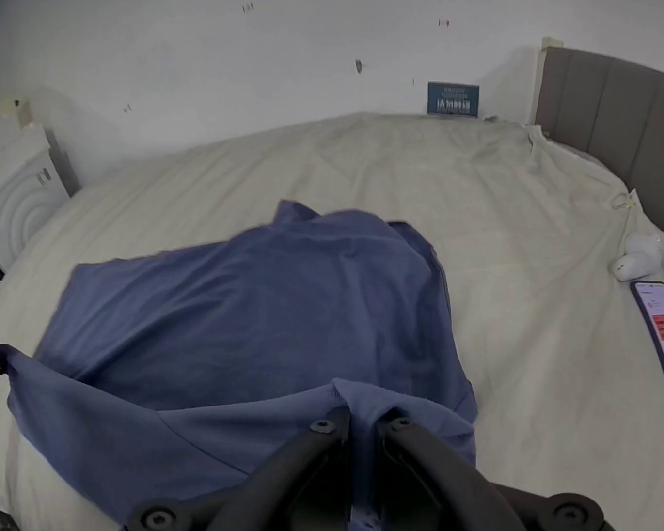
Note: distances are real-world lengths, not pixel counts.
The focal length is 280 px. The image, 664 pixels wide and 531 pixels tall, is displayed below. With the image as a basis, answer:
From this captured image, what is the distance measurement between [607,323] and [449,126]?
660 mm

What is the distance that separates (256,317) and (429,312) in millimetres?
159

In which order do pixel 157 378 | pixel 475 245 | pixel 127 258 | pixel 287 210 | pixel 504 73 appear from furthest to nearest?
pixel 504 73
pixel 127 258
pixel 287 210
pixel 475 245
pixel 157 378

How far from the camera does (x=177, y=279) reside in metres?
0.32

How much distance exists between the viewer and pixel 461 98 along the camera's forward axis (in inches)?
29.63

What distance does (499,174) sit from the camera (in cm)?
40.4

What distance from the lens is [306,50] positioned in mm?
728

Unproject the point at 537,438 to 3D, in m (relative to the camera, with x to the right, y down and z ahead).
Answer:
(0.151, 0.128, 0.137)

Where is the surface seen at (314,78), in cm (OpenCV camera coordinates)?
(-7.4, -62.3, 79.1)

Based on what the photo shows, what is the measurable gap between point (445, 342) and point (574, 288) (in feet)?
0.58

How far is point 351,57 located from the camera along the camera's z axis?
28.75 inches

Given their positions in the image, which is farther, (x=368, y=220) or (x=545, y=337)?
(x=368, y=220)

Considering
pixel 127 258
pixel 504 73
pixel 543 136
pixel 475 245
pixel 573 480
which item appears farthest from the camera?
pixel 504 73

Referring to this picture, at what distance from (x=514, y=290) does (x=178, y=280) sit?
38.5 cm

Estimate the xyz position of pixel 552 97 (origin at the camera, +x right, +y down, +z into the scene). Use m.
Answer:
(0.598, -0.501, 0.513)

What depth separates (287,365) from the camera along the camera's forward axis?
21.4 centimetres

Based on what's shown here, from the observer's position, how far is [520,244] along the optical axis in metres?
0.28

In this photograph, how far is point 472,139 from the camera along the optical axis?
0.55 meters

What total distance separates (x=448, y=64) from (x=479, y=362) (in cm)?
91.9

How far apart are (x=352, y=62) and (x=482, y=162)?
59.0 cm

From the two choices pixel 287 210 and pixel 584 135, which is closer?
pixel 287 210

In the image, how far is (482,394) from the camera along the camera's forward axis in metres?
0.17

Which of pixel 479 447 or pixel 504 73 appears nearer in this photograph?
pixel 479 447
